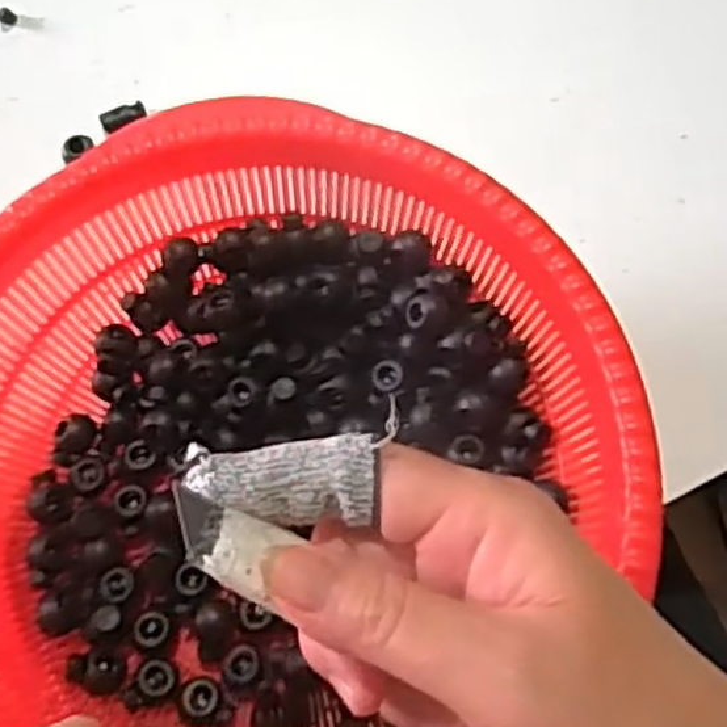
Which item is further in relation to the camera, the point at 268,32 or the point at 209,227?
the point at 268,32

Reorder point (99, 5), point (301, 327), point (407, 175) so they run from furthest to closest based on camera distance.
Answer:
point (99, 5), point (301, 327), point (407, 175)

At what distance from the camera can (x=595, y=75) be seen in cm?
43.2

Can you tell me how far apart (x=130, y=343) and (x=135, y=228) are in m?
0.044

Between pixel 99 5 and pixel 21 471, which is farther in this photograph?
pixel 99 5

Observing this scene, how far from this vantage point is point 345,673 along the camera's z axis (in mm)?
230

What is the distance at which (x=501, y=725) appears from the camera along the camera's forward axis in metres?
0.207

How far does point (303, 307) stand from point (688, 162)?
0.640 feet

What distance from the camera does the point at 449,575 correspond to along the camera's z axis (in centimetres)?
23.4

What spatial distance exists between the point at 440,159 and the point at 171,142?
9.3cm

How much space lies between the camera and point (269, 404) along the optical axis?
352mm

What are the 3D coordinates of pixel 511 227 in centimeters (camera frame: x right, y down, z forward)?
(5.0, -4.6, 31.4)

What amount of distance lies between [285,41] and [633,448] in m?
0.265

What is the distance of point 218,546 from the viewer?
0.224 m

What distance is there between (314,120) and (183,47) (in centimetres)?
14.4

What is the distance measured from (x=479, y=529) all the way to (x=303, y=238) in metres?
0.160

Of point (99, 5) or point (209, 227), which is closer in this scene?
point (209, 227)

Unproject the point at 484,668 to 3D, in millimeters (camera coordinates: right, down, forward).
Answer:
(25, 62, 208)

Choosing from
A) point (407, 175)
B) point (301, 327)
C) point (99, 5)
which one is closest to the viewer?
point (407, 175)

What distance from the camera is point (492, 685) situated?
20.8 cm

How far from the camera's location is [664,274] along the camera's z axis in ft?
1.401

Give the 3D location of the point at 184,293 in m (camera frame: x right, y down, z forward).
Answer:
(-0.068, -0.028, 0.363)

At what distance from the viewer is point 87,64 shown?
42.9 cm
